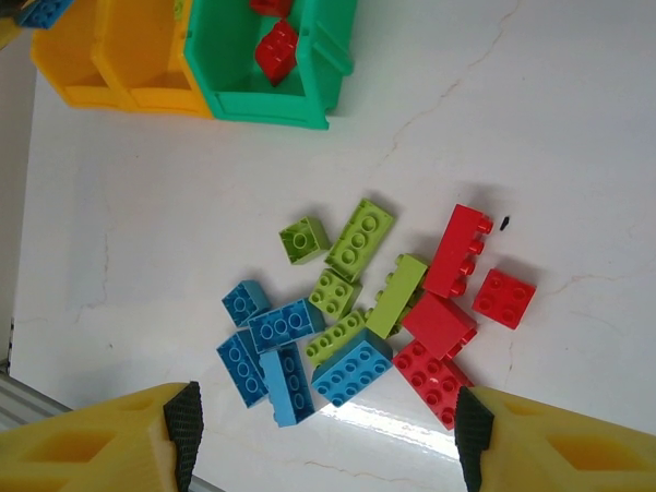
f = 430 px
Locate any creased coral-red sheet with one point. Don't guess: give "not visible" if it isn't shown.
not visible
Find any blue bricks and give the pixel. Don't guess: give "not visible" if it isn't shown.
x=276, y=355
What depth does the camera see the lime green bricks seen at x=358, y=273 at (metres)? Don't guess: give "not visible" if it isn't shown.
0.348m
